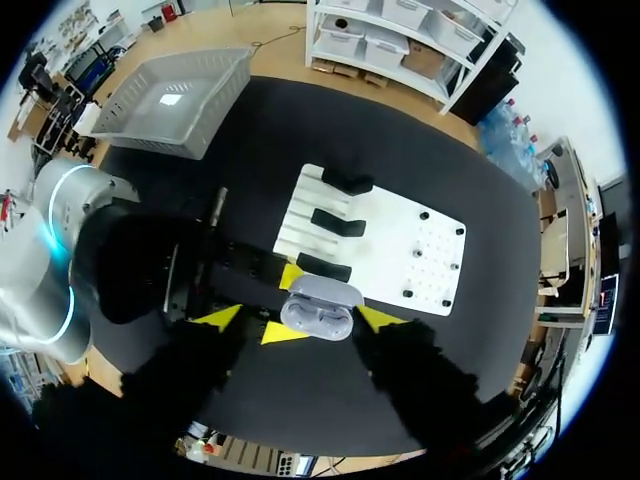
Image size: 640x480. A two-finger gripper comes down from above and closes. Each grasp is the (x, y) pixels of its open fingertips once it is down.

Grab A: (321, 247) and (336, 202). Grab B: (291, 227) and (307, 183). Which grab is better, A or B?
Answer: A

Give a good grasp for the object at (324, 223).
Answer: [[330, 241], [339, 211]]

